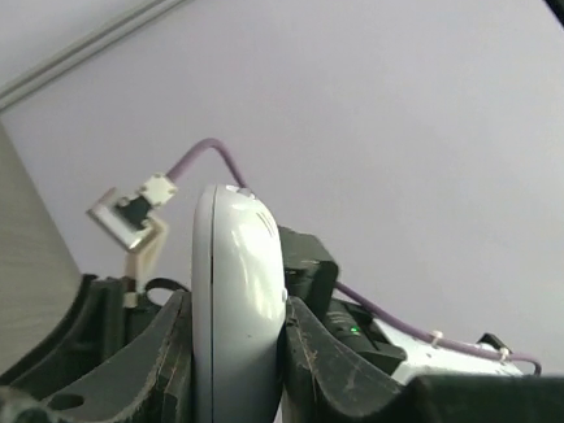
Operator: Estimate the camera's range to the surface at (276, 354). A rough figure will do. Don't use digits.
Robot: Eleven centimetres
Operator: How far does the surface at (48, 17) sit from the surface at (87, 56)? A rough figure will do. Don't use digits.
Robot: Eleven centimetres
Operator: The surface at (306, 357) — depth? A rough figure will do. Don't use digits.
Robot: Nine centimetres
